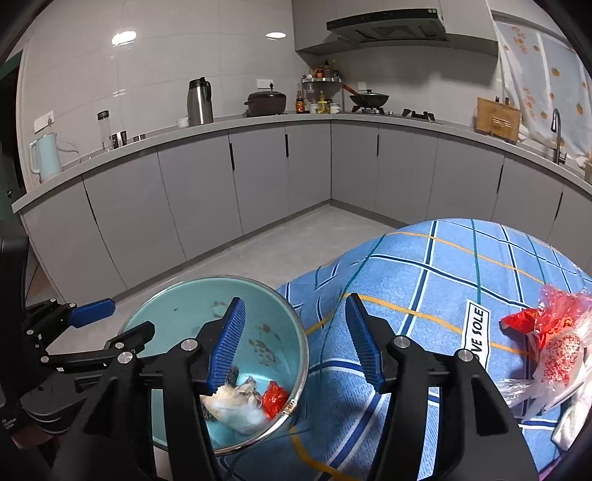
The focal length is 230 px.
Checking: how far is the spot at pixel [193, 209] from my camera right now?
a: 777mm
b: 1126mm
b
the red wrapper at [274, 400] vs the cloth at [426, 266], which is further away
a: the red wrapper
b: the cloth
a
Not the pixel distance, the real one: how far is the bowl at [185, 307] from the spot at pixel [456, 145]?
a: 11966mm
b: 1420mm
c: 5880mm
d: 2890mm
b
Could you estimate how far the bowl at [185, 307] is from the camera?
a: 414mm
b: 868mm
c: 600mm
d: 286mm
d
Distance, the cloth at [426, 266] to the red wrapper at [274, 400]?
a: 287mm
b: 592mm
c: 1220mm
a
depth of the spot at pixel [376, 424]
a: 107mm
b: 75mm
a
